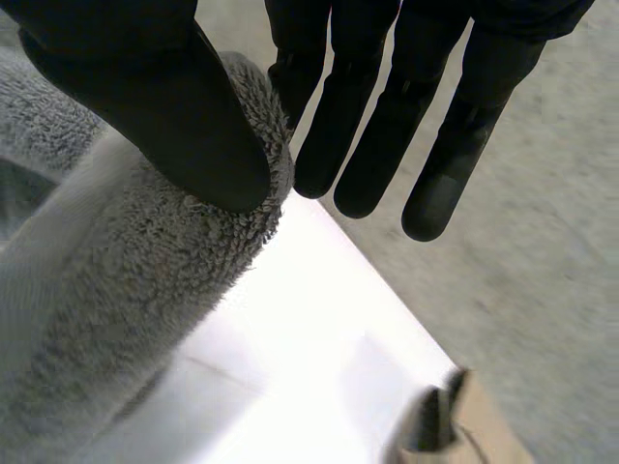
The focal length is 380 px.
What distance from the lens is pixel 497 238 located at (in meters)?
0.662

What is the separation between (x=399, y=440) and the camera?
403mm

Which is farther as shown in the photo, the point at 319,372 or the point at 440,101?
the point at 440,101

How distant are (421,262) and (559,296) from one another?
0.230 m

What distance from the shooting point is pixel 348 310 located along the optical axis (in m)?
0.533

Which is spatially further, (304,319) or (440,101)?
(440,101)

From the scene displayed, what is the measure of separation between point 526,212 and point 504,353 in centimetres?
25.2

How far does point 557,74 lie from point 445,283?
0.391m

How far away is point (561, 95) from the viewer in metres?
0.607

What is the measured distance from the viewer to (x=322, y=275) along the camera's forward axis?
1.807 ft

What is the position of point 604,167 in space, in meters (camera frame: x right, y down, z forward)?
(0.467, -0.096, 0.591)

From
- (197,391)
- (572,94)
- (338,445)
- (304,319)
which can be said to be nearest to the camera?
(197,391)

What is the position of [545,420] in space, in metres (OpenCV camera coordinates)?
(0.414, 0.331, 0.653)

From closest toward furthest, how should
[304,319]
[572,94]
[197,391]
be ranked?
[197,391]
[304,319]
[572,94]

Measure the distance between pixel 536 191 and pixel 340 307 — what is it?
39.3cm

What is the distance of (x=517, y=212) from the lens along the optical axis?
0.645m

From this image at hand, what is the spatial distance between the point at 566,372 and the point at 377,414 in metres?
0.428

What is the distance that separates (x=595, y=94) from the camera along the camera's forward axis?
588mm

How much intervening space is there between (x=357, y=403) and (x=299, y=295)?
13.8 centimetres

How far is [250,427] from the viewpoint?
0.927ft

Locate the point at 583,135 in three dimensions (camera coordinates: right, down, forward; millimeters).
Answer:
(440, -148, 599)

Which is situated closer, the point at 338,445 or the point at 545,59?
the point at 338,445

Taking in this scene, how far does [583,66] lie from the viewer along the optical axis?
23.29 inches
